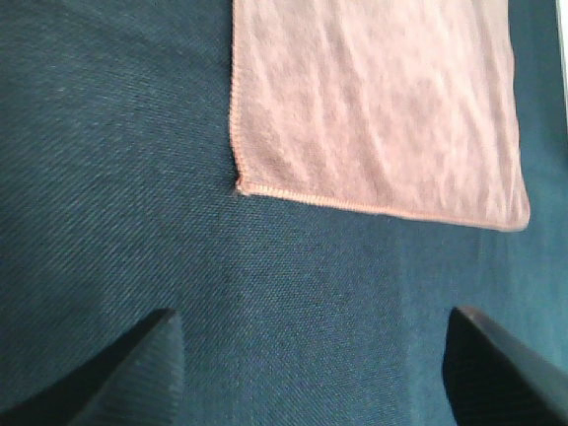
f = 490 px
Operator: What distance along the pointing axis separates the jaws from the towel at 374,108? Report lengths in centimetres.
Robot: 21.8 centimetres
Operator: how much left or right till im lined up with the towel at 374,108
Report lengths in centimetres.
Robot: Right: 4.2 centimetres
